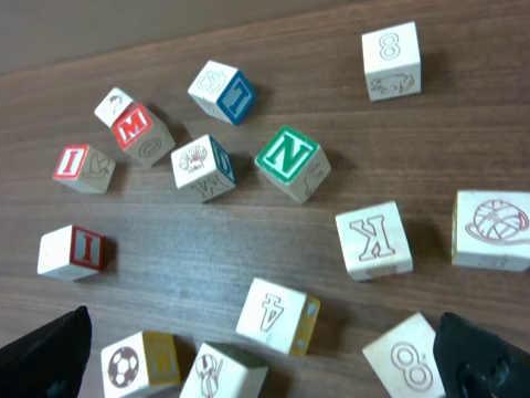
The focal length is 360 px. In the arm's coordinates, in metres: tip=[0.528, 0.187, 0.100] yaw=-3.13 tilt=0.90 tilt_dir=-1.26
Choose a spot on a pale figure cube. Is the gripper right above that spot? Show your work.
Pale figure cube: at (495, 216)
Spot straight below the gripper: (335, 343)
Error right in the image ~ 0.079 m
Error up in the image ~ 0.048 m
Image right, in the arm's axes = (cos(yaw), sin(yaw)) = (cos(-3.13), sin(-3.13)) = (-1.000, -0.012)
Image up, in the arm's axes = (-sin(yaw), cos(yaw)) = (0.012, -1.000)
Move = error right * image right + error up * image up = 0.079 * (-1.000, -0.012) + 0.048 * (0.012, -1.000) = (-0.078, -0.049) m
Goal = tip + move = (0.528, 0.187) + (-0.078, -0.049) = (0.450, 0.138) m
Distance to move = sqrt((-0.078)**2 + (-0.049)**2) = 0.092 m
Lined up (within 0.02 m)? 0.092 >= 0.02, so no
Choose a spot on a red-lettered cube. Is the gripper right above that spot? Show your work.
Red-lettered cube: at (71, 260)
Spot straight below the gripper: (335, 343)
Error right in the image ~ -0.172 m
Error up in the image ~ 0.053 m
Image right, in the arm's axes = (cos(yaw), sin(yaw)) = (cos(-3.13), sin(-3.13)) = (-1.000, -0.012)
Image up, in the arm's axes = (-sin(yaw), cos(yaw)) = (0.012, -1.000)
Move = error right * image right + error up * image up = -0.172 * (-1.000, -0.012) + 0.053 * (0.012, -1.000) = (0.173, -0.051) m
Goal = tip + move = (0.528, 0.187) + (0.173, -0.051) = (0.701, 0.136) m
Distance to move = sqrt(0.173**2 + (-0.051)**2) = 0.180 m
Lined up (within 0.02 m)? 0.180 >= 0.02, so no
